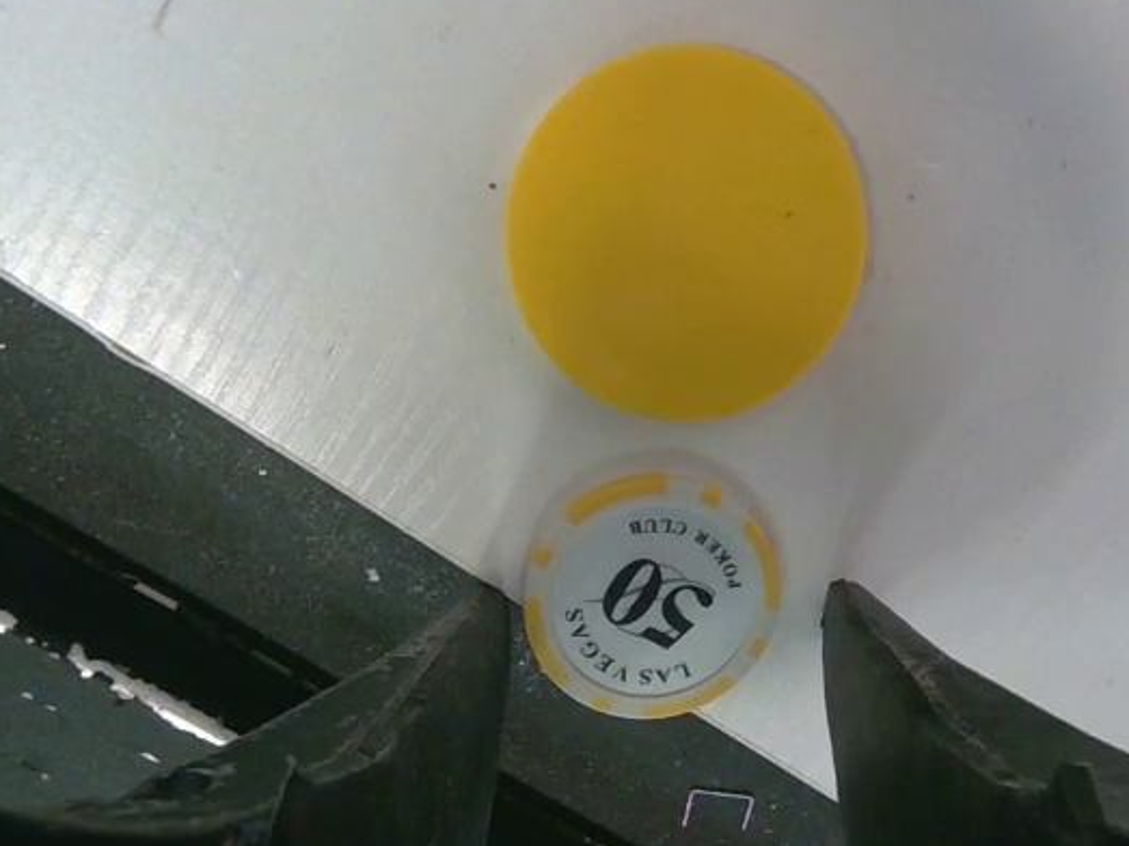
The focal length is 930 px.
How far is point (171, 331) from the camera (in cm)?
12.5
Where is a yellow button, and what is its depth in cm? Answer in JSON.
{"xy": [685, 227], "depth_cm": 12.6}
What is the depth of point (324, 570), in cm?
15.5
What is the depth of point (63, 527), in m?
0.15
